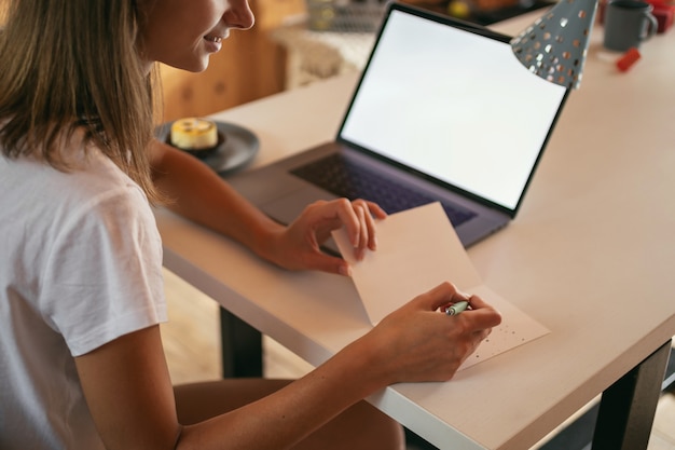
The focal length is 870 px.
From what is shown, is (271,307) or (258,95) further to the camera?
(258,95)

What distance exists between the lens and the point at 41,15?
0.85 metres

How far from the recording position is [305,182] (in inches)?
53.7

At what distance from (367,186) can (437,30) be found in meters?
0.30

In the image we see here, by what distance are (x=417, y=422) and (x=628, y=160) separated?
0.75 meters

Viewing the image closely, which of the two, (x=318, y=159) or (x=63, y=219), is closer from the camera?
(x=63, y=219)

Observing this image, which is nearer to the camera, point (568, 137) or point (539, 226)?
point (539, 226)

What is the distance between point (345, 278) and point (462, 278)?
15 cm

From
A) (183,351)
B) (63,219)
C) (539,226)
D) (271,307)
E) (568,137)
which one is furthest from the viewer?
(183,351)

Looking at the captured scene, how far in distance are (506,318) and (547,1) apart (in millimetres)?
2349

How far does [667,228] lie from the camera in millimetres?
1255

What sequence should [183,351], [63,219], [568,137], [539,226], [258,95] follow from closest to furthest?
[63,219] < [539,226] < [568,137] < [183,351] < [258,95]

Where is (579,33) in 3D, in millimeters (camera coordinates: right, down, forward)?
(296, -234, 1063)

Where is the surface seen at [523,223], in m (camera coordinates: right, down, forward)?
(0.27, 0.00, 1.27)

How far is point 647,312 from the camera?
1.07 metres

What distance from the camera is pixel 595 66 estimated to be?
1.88 metres

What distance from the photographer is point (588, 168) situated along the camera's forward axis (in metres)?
1.44

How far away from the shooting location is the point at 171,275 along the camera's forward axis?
2465mm

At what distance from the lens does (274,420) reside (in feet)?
3.02

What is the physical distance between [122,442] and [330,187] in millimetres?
603

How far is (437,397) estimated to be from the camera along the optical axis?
36.2 inches

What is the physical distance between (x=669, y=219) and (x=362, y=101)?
1.74 ft

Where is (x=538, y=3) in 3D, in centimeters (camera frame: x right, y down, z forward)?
(74, -81, 320)
